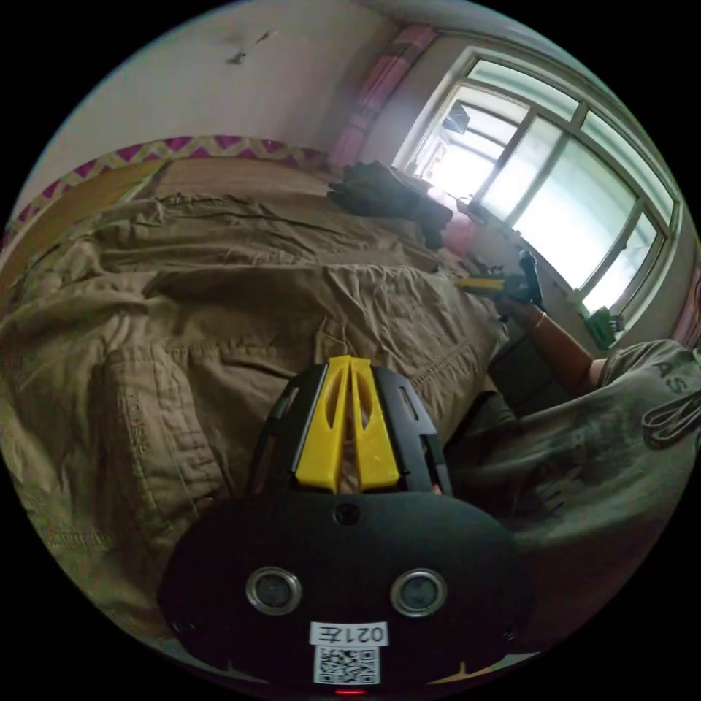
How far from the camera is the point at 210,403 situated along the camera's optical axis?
0.469ft

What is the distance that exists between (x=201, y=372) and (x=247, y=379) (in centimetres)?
4.2

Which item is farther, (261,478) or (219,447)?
(219,447)

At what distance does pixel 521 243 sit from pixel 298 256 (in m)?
1.454

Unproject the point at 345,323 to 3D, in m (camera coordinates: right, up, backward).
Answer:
(-0.011, 0.038, -0.240)

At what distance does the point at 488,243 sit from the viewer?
1.042 m

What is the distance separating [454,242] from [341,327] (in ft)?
3.365

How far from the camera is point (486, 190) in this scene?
982 mm

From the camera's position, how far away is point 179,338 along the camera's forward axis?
0.482ft

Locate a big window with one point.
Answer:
(555, 189)

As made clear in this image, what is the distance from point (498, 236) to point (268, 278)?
1471 millimetres

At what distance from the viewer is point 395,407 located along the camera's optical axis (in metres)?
0.086

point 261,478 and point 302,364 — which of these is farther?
point 302,364

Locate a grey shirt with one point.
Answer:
[599,453]

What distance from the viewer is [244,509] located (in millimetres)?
44

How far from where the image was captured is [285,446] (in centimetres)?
6.9

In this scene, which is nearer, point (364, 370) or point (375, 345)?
point (364, 370)

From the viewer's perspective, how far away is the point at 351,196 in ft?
1.748

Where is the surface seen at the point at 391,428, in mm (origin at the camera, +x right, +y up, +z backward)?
(14, -28, -77)

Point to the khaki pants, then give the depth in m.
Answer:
(241, 292), 0.189 m
